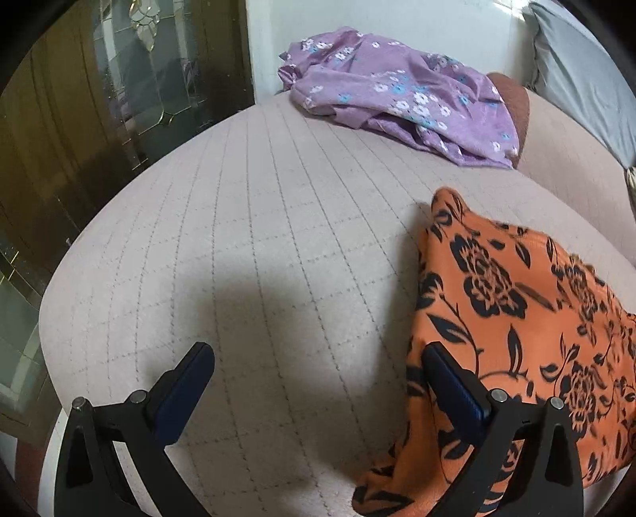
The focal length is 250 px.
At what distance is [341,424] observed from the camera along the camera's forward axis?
0.118 m

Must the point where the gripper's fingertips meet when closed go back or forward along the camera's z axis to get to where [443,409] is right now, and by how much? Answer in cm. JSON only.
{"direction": "back", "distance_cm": 5.2}

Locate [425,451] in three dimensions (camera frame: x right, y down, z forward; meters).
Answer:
(0.045, 0.074, 0.074)

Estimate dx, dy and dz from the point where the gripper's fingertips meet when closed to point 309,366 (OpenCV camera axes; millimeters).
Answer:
(-4, 20, 9)

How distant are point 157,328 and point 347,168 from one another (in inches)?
10.27

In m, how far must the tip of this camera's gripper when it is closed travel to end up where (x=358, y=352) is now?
0.033

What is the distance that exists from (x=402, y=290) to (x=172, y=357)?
6.71 inches

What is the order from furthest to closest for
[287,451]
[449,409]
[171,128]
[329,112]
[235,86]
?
1. [235,86]
2. [171,128]
3. [329,112]
4. [287,451]
5. [449,409]

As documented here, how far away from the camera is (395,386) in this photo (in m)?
0.131

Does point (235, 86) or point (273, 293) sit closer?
point (273, 293)

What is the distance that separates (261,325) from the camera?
0.506 ft

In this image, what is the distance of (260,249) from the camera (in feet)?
0.637

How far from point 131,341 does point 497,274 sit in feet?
0.940

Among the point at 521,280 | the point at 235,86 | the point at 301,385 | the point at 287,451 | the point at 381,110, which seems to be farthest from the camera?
the point at 235,86

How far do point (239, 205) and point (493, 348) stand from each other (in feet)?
0.806

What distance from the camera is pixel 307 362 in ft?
0.462

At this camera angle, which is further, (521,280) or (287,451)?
(521,280)

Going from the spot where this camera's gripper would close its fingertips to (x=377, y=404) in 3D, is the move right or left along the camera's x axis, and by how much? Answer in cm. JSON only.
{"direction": "right", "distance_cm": 3.5}

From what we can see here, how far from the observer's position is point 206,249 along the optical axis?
19.2cm

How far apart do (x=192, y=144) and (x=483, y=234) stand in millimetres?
449

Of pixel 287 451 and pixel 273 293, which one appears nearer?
pixel 287 451

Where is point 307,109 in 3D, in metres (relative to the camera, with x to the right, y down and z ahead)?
(-0.017, -0.296, 0.371)

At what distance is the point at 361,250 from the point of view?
0.645 feet

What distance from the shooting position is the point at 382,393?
129 mm

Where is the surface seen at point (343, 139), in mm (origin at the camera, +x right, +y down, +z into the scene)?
(41, -204, 332)

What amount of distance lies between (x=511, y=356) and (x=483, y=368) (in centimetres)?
2.9

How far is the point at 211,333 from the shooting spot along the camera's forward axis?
149 millimetres
